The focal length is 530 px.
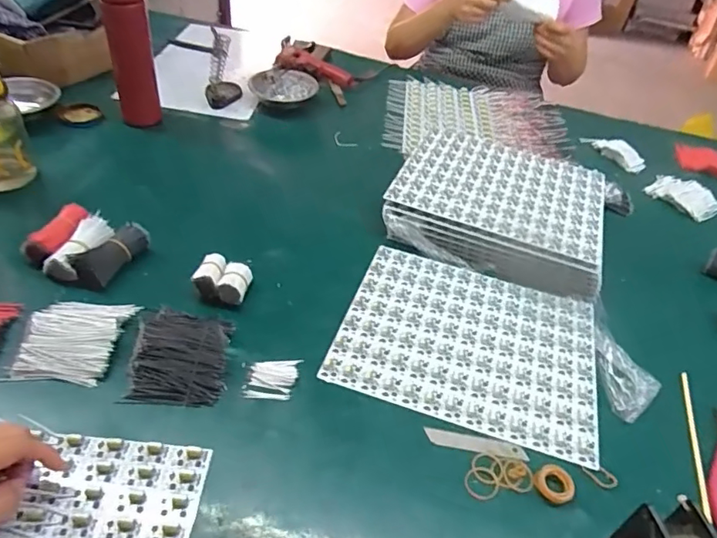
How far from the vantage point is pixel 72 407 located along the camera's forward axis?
501mm

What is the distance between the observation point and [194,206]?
0.827m

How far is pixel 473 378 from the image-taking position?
0.582 metres

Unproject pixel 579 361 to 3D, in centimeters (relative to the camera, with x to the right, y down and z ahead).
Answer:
(25.7, 10.7, 61.5)

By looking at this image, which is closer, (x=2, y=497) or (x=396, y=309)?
(x=2, y=497)

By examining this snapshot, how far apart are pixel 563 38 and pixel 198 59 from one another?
77.0 cm

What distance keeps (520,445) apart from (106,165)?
2.431 ft

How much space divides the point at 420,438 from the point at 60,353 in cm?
36.7

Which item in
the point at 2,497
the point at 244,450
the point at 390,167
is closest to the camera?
the point at 2,497

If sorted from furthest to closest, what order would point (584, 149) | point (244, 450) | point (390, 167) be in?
point (584, 149) > point (390, 167) > point (244, 450)

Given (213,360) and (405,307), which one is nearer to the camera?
(213,360)

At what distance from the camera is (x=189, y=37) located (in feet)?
3.857

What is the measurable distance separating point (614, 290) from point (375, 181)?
15.11 inches

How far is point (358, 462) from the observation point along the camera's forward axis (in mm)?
498

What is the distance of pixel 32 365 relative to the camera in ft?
1.703

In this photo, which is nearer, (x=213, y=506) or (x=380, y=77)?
(x=213, y=506)

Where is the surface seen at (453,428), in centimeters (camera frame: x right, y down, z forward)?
(9.6, 16.1, 53.3)

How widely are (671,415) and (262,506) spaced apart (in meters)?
0.432

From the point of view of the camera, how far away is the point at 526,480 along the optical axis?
0.497 m

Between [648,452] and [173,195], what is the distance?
2.392 ft

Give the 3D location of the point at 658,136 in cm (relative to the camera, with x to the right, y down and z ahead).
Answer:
(59.8, -26.3, 105.4)

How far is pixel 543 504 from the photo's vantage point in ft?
1.577

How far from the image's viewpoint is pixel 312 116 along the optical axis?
1.001 metres
